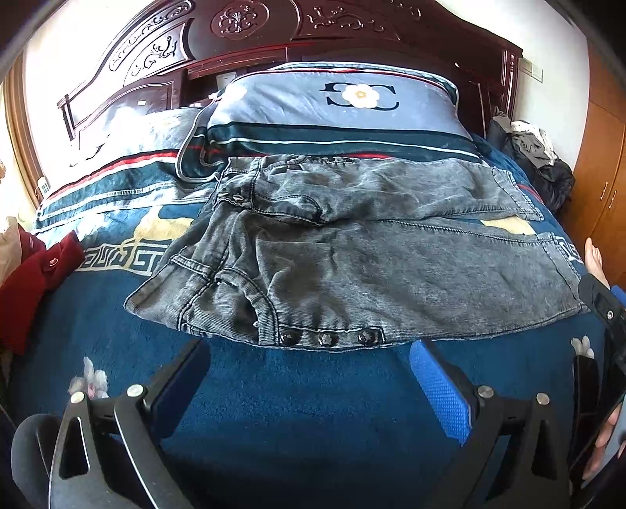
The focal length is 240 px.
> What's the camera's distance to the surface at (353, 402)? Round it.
16 cm
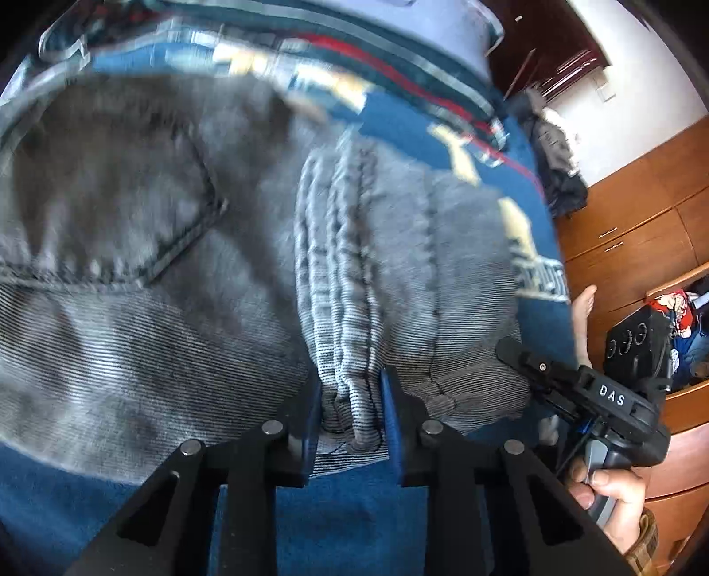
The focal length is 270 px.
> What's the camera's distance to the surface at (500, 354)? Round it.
15 cm
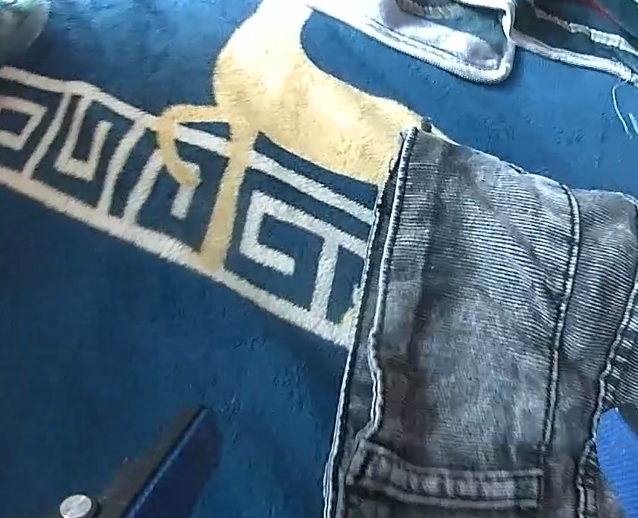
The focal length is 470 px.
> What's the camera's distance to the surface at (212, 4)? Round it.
24 cm
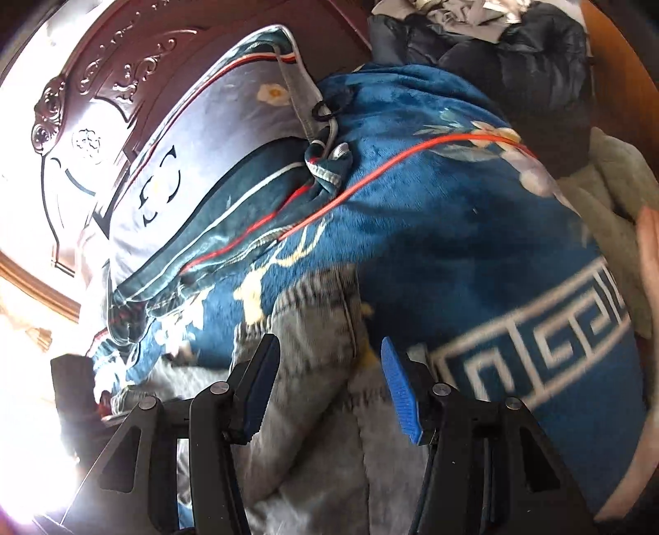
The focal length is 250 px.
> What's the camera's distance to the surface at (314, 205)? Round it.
27 cm
